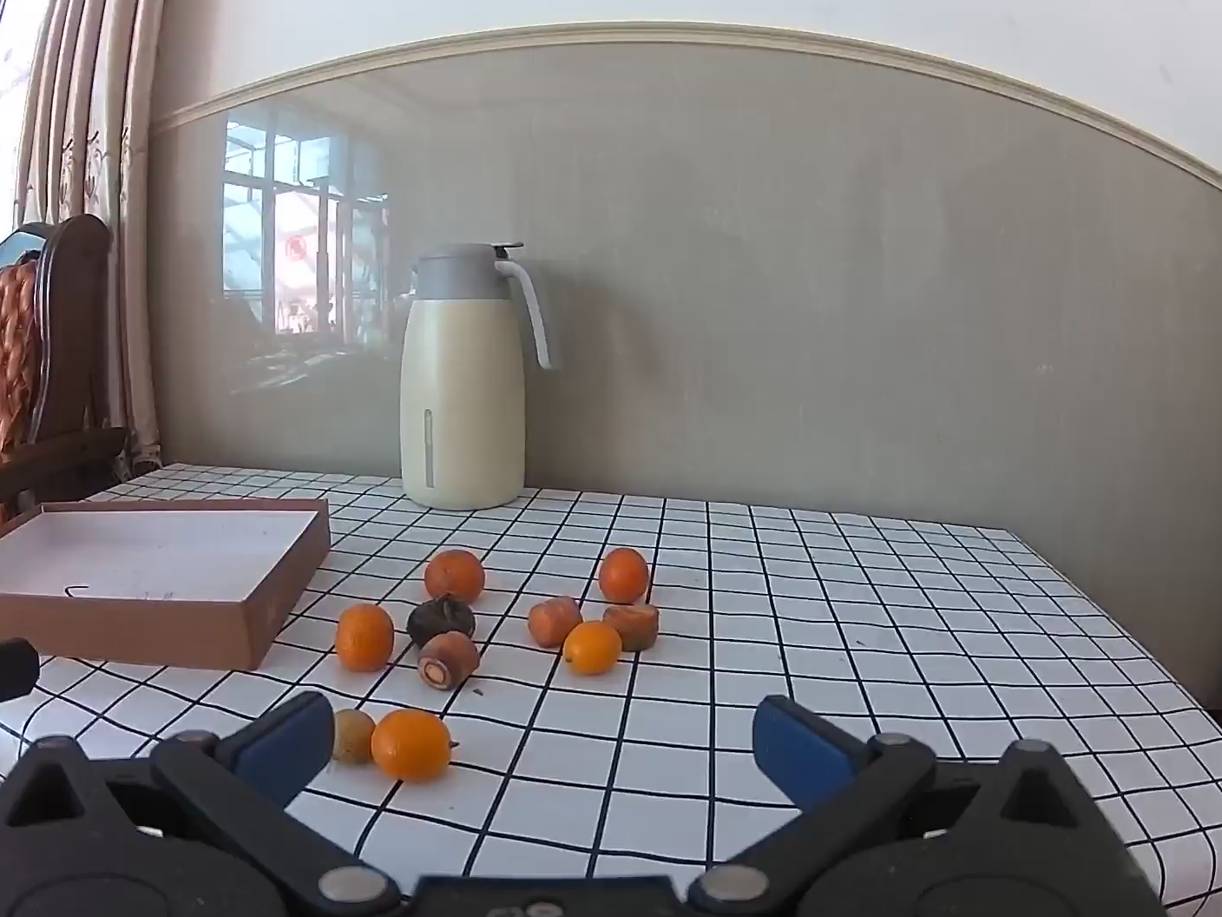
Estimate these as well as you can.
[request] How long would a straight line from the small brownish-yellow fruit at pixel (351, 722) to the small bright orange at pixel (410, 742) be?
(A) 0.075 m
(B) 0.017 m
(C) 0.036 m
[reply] C
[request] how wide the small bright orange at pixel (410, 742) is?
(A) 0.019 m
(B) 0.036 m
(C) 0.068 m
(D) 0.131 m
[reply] B
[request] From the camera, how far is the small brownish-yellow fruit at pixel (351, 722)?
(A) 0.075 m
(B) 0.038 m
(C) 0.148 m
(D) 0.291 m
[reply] D
